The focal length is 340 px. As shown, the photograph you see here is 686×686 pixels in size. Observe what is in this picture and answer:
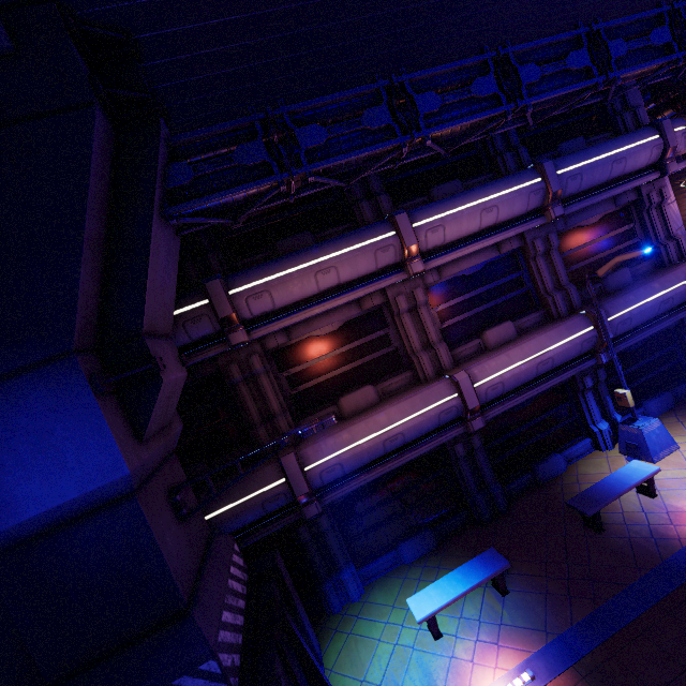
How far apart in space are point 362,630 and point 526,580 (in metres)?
4.16

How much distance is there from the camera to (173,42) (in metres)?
5.75

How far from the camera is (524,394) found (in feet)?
33.6

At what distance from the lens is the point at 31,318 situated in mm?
4422

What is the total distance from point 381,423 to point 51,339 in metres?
6.93

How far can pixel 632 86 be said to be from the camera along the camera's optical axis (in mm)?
8562

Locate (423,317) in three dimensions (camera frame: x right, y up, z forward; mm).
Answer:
(2391, 744, 10133)

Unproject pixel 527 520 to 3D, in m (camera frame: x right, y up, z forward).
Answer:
(5.29, -5.07, 9.81)

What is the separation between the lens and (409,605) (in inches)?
307

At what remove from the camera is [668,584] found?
6812mm

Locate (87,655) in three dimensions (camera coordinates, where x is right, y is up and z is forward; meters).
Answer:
(-3.62, -4.42, 4.86)

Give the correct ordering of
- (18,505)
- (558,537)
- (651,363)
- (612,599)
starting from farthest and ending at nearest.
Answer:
1. (651,363)
2. (558,537)
3. (612,599)
4. (18,505)

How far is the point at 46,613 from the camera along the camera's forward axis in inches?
187

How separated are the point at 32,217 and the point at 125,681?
6343 mm

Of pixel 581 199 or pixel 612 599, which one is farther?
pixel 581 199

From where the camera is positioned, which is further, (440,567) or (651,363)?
(651,363)

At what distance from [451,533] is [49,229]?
11800mm

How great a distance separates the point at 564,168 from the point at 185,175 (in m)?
10.6

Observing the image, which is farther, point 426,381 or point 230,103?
point 426,381

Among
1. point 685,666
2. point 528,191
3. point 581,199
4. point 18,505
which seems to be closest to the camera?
point 18,505

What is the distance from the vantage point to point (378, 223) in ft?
30.1

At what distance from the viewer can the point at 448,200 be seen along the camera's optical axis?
9.55 metres

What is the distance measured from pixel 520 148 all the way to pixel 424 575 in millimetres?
12925
